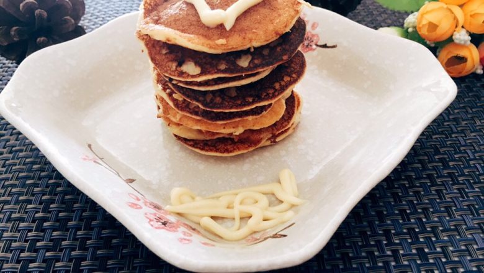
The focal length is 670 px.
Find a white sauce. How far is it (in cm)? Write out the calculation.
Location: (239, 208)
Edges: (168, 210), (303, 201)
Apparent size = √((303 − 168)² + (210 − 201)²) = 135 px
Actual size ≈ 6.7 cm
Distance from the camera = focal length × actual size / apparent size = 670 × 6.7 / 135 = 33.3 cm
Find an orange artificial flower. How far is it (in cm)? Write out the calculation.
Location: (459, 59)
Edges: (437, 58), (478, 60)
Apparent size = √((478 − 437)² + (60 − 58)²) = 41 px
Actual size ≈ 2.5 cm
Distance from the camera = focal length × actual size / apparent size = 670 × 2.5 / 41 = 40.9 cm
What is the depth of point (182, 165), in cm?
36.2
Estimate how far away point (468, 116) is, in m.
0.39
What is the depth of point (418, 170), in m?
0.35
